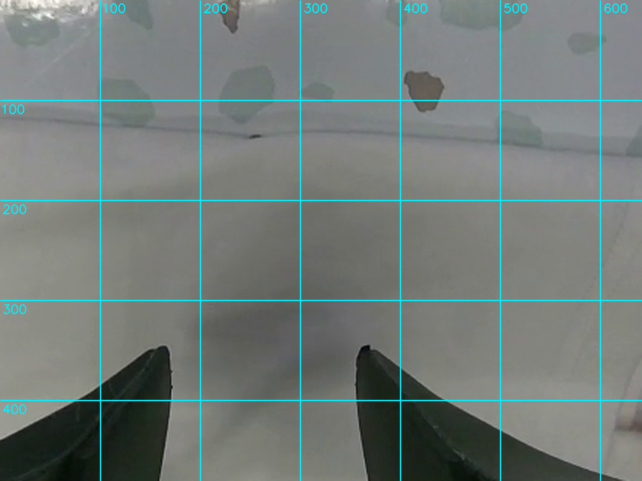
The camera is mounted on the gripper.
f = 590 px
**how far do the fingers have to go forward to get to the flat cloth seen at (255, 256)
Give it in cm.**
~3.3 cm.

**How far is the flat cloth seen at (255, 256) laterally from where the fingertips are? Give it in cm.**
Left: 0.2 cm.

